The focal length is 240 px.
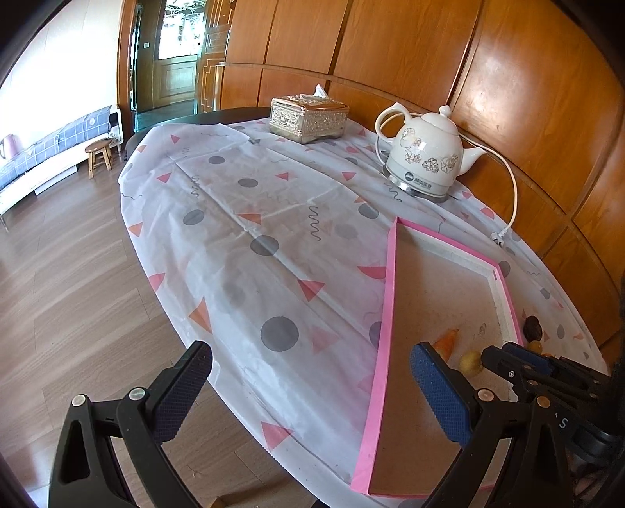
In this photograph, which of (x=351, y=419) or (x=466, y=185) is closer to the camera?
(x=351, y=419)

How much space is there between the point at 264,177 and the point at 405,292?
0.887 ft

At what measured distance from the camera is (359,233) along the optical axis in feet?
1.003

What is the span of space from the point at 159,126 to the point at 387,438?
24.40 inches

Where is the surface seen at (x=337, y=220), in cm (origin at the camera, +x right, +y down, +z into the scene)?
(3.6, -6.8, 31.4)

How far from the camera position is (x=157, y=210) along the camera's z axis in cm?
26.9

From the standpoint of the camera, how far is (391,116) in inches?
19.86

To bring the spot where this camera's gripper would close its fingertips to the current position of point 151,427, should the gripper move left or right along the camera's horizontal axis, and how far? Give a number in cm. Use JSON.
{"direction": "left", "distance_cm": 4.9}

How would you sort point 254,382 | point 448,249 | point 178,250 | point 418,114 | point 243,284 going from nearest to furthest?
point 254,382, point 243,284, point 178,250, point 448,249, point 418,114

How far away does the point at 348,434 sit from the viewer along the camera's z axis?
0.497 feet

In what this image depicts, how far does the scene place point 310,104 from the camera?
0.438 meters

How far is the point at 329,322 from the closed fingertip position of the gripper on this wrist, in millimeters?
80

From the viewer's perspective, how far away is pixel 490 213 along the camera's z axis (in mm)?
427

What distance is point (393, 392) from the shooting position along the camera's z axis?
172 mm

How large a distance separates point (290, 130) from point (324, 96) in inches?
5.32

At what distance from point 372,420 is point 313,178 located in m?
0.350

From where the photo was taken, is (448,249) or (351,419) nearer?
(351,419)

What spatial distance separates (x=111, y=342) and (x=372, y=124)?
42.10 inches

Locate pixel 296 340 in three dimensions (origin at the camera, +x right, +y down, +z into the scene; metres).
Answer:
(-0.011, 0.056, 0.191)

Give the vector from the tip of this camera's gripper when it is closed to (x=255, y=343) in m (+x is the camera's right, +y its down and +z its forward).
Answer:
(-0.045, 0.023, 0.056)

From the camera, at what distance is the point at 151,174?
0.315 metres

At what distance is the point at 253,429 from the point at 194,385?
11.3 cm

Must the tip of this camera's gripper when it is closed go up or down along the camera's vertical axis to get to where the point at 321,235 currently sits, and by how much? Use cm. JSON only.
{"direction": "up", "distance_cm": 7.9}

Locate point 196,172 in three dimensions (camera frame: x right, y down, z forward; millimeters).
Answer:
(-186, -163, 335)

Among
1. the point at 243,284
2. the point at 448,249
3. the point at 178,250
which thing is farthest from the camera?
the point at 448,249

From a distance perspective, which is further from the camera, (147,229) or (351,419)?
(147,229)

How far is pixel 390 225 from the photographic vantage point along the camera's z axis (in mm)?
329
